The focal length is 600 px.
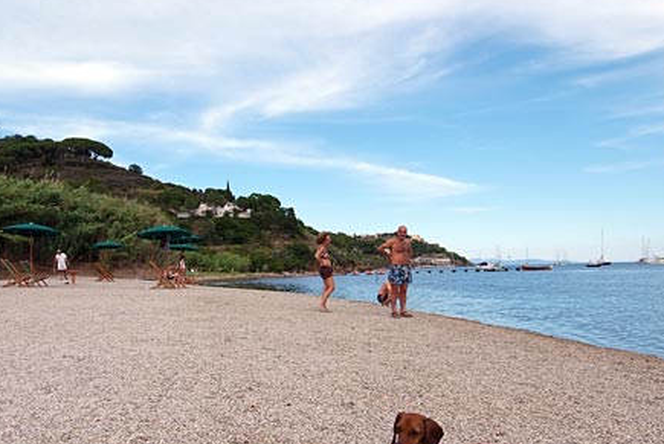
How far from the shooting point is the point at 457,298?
2495 centimetres

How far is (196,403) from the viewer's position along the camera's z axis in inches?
154

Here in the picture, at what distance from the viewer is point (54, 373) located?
15.2ft

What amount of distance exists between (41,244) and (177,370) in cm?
2725

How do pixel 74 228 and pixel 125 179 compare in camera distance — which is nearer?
pixel 74 228

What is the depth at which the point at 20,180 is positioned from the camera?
2969 cm

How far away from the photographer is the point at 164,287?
63.6 ft

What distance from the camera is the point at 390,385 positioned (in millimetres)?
4843

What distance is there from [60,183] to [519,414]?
32.4 metres

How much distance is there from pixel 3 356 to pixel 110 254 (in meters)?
27.0

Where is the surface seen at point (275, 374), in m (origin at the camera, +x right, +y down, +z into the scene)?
(-0.50, 1.34, 5.08)

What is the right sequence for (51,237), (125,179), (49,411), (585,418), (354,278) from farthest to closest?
1. (125,179)
2. (354,278)
3. (51,237)
4. (585,418)
5. (49,411)

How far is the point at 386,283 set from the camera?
1134cm

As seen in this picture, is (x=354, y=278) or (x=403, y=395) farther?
(x=354, y=278)

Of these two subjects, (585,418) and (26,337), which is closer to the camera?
(585,418)

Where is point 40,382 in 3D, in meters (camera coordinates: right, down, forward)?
(-2.27, 1.25, 4.30)

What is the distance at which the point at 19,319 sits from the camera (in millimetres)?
8260

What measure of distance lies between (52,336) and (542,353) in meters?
5.90

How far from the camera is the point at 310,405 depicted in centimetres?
407

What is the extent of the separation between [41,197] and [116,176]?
4492 cm

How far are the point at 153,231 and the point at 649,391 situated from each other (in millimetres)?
19690

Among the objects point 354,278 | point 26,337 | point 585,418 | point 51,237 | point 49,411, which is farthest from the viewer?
point 354,278

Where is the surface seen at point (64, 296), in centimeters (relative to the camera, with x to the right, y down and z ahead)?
(-648, 181, 1366)
